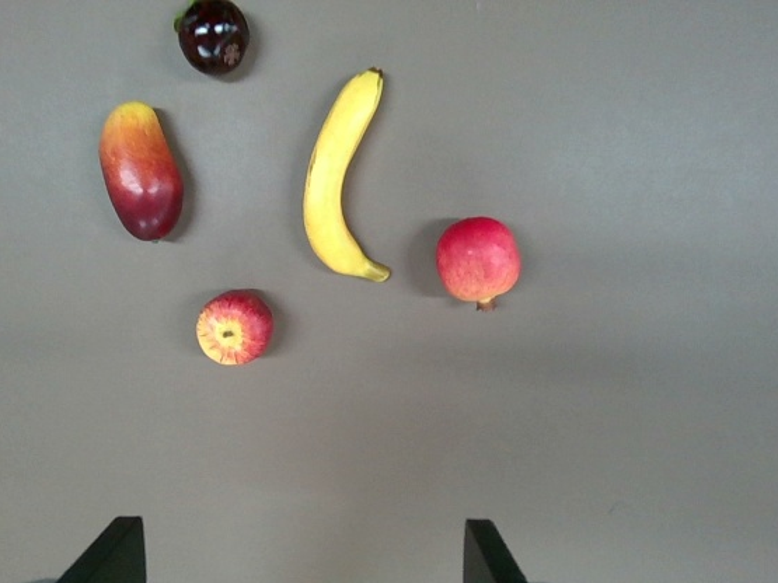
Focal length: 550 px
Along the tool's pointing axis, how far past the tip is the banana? About 13.2 inches.
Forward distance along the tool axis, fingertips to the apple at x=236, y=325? About 13.4 inches.
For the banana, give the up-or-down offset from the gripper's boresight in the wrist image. Up by 9.2 inches.
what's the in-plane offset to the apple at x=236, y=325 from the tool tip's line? Left by 3.3 inches and up by 1.9 inches.
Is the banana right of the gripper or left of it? Right.
